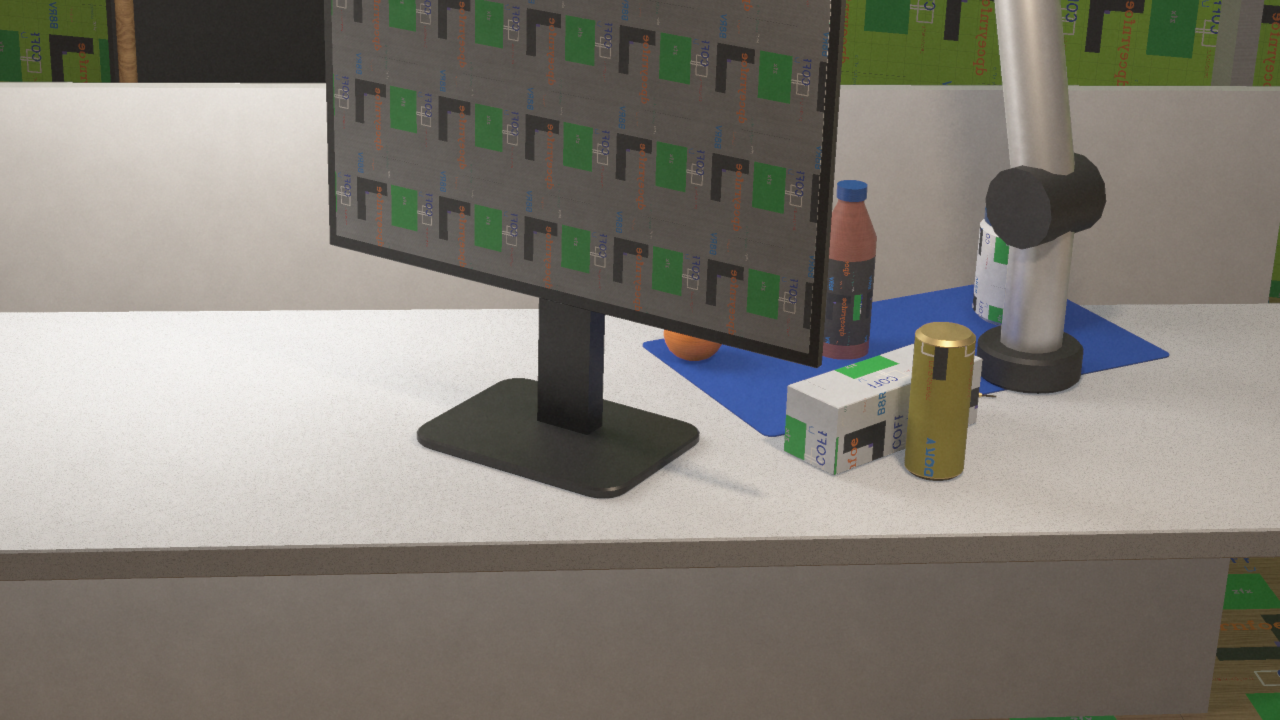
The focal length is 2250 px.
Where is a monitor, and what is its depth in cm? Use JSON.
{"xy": [592, 192], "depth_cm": 193.3}
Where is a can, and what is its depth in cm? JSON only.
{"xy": [939, 400], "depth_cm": 195.6}
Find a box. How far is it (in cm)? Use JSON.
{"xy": [856, 411], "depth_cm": 198.3}
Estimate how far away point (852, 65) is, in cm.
451.6
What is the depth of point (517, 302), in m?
2.695
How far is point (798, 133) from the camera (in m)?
1.807
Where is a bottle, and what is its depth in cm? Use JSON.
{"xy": [850, 274], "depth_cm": 220.4}
